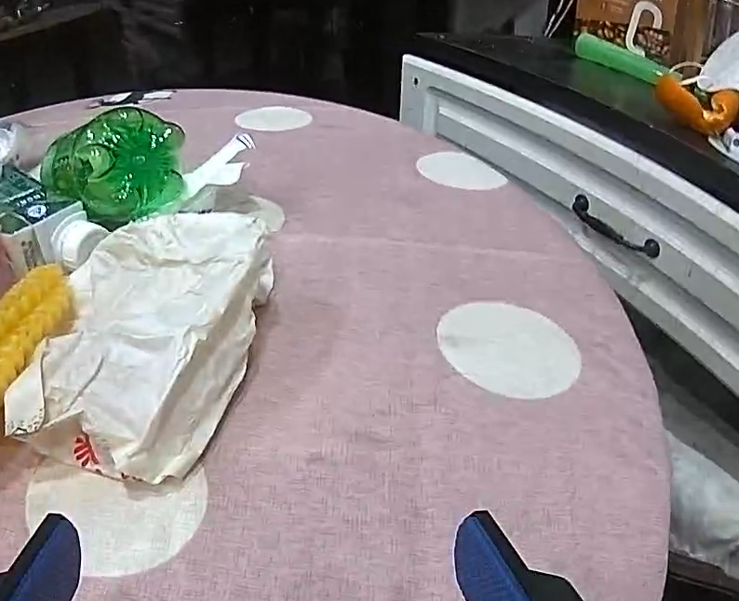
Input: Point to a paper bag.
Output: <167, 339>
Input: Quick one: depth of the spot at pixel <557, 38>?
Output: 870 millimetres
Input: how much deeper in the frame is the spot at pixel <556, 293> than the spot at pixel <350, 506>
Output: 118 millimetres
